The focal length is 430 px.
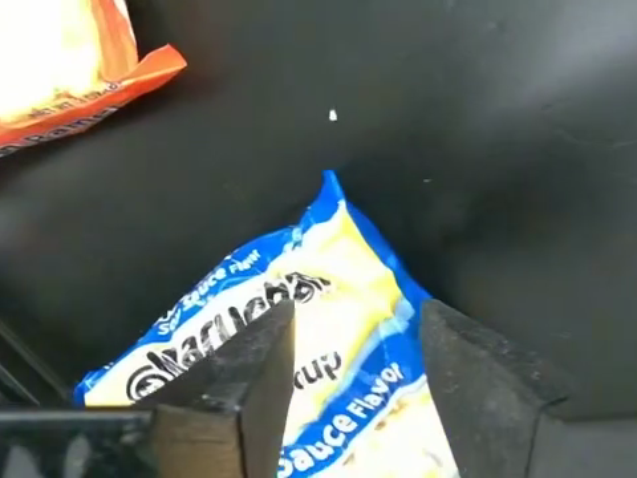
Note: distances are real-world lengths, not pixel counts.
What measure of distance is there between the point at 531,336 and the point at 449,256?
1.49 inches

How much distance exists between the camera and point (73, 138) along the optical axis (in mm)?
158

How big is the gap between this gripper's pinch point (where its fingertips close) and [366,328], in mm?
19

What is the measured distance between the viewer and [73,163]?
6.36 inches

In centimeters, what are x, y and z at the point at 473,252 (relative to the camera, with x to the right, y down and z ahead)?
(4.9, 0.4, 13.5)

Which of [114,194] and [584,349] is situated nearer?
[584,349]

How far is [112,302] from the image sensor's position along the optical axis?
0.179 metres

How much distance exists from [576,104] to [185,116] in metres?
0.118

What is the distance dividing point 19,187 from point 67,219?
0.079 feet

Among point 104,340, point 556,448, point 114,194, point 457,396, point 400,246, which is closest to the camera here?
point 556,448

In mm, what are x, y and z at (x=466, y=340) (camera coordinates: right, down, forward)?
(28, 19, 80)

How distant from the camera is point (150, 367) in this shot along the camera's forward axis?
0.469 ft

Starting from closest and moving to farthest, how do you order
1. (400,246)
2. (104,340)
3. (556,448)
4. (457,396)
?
(556,448) < (457,396) < (400,246) < (104,340)

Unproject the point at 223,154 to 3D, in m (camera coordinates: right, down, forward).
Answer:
(-0.032, -0.028, 0.145)

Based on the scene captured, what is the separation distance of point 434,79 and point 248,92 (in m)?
0.057

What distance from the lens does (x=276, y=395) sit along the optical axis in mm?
80

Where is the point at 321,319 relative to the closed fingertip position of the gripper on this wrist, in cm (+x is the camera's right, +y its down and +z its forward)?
(-0.9, 0.4, 2.0)

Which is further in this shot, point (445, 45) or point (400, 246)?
point (400, 246)

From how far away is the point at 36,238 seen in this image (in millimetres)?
178

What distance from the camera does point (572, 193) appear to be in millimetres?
122

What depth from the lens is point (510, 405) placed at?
64 mm

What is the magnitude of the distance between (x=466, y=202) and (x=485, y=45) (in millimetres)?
44

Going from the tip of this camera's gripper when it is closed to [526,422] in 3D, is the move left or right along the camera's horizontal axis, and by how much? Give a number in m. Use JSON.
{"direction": "right", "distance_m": 0.019}

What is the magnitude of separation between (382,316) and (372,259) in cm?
1.7

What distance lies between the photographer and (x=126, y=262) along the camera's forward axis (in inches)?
6.70

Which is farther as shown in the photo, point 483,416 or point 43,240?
point 43,240

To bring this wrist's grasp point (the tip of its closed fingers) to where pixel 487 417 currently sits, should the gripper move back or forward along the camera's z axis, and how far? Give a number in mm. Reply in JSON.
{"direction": "back", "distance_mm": 38}
